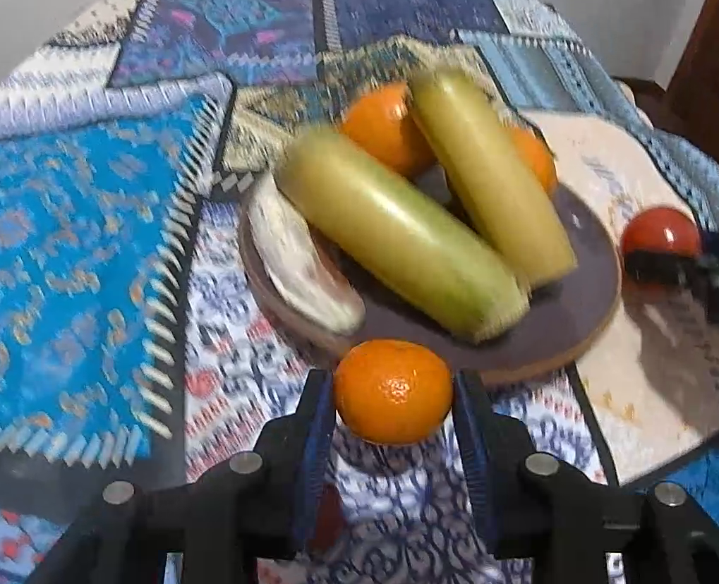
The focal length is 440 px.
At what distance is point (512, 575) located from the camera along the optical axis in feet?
0.420

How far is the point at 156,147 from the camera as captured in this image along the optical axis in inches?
9.95

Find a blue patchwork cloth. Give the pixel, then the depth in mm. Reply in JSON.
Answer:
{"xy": [29, 254], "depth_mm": 189}

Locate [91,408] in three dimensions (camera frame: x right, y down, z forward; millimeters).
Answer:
(-120, 52, 161)

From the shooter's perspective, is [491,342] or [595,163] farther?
[595,163]

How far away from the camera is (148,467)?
13.9cm

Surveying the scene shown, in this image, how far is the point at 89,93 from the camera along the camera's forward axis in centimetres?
29.2

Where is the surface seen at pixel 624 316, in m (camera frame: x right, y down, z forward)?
(0.143, 0.015, 0.204)

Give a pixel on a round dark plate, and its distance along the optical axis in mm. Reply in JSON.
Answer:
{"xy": [579, 297], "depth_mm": 186}

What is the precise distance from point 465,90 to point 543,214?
67 mm

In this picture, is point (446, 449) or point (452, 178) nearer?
point (446, 449)

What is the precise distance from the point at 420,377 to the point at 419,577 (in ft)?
0.277

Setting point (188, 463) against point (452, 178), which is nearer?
point (188, 463)

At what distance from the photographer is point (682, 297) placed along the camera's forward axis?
0.216 meters

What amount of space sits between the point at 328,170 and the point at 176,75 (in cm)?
24.3

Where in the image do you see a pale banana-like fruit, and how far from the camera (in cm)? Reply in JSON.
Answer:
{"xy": [300, 262], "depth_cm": 16.7}

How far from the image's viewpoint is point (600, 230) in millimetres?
212

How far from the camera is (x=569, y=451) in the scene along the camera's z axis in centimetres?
15.8

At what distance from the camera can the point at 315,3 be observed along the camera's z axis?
413mm

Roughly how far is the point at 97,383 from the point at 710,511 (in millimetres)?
290
